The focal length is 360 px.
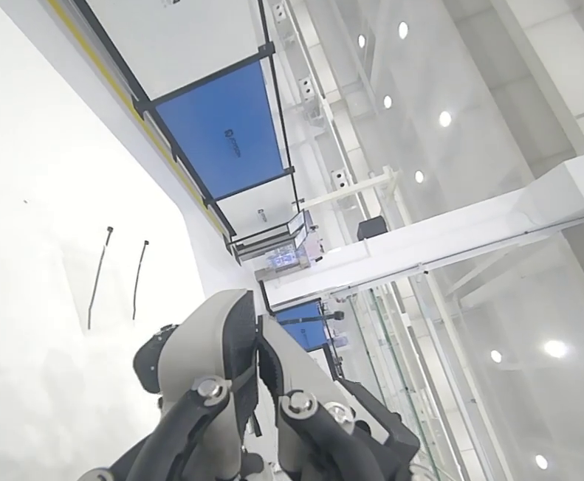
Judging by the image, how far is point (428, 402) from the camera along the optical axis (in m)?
4.822

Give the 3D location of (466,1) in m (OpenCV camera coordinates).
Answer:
(1.696, -2.310, 4.069)

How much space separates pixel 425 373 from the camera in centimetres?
492.3

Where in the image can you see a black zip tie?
(258, 428)

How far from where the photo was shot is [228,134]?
2.940 meters

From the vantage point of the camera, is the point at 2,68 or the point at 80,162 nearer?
the point at 2,68

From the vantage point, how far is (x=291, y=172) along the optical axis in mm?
3718

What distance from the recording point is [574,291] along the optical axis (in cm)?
333.2

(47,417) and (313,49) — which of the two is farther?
(313,49)

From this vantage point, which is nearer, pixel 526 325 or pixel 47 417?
pixel 47 417

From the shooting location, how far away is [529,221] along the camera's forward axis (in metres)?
3.333

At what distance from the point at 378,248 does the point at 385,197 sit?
5.290ft

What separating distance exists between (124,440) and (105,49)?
2.475 metres

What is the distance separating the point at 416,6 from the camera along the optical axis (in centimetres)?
467.8

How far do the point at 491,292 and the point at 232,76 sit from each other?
3.867 metres

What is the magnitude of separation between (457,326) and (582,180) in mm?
2639

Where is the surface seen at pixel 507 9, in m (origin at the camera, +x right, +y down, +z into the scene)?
(1.750, -1.851, 3.382)

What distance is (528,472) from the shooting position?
3.819 meters
